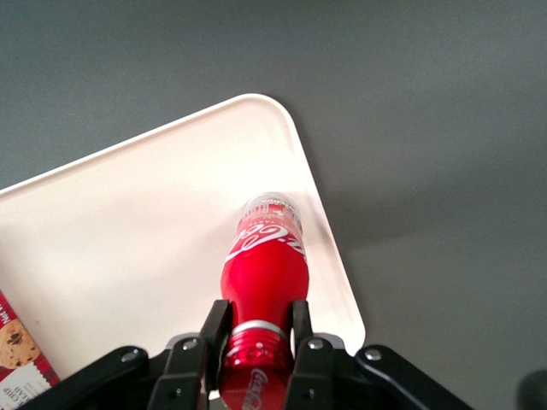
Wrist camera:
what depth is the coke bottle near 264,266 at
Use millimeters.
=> The camera is separated from the coke bottle near 264,266 by 155 millimeters.
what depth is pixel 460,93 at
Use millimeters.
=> The camera is separated from pixel 460,93 by 256 millimeters.
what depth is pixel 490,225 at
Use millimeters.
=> The camera is separated from pixel 490,225 by 287 millimeters.
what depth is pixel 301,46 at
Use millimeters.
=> The camera is separated from pixel 301,46 by 245 millimeters.
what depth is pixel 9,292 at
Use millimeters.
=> The camera is separated from pixel 9,292 by 292 millimeters.
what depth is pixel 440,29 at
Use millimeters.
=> The camera is separated from pixel 440,29 by 243 millimeters.
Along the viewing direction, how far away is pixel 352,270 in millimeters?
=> The z-distance from the camera to pixel 352,270 is 296 millimeters.
